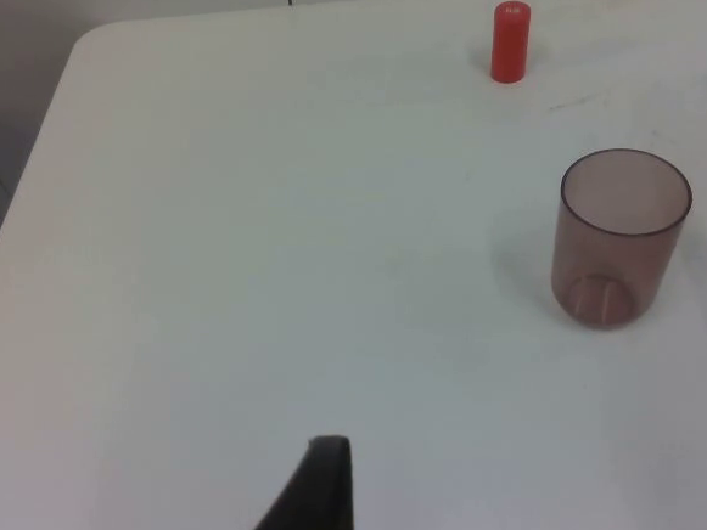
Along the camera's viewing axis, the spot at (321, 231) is 54.7 centimeters out.
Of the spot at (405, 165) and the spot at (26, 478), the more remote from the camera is the spot at (405, 165).
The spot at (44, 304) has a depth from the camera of 52.8 centimeters.
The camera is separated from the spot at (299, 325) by 49.3 centimeters.
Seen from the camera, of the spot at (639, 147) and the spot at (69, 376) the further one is the spot at (639, 147).
